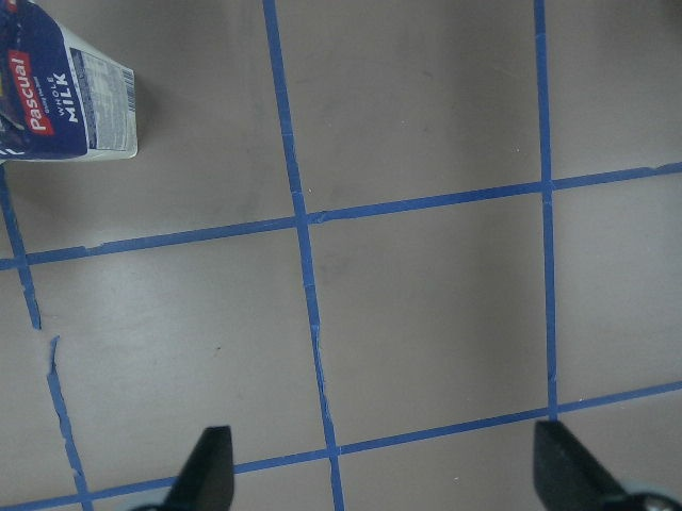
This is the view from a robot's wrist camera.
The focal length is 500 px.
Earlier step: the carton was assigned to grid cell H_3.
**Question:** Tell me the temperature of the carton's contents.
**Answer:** I can't tell the temperature of the contents from a photo.

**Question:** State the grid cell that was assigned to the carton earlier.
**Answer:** The carton was assigned to grid cell H_3.

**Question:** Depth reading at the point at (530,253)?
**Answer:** Around 488 millimeters.

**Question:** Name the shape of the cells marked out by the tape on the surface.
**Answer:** Roughly rectangular

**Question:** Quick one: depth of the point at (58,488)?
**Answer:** Around 478 millimeters.

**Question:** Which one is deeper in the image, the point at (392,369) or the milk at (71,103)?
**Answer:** The point at (392,369).

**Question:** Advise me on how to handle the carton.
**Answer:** Grip it gently by its sides and keep it steady so that it doesn't get crushed or spill.

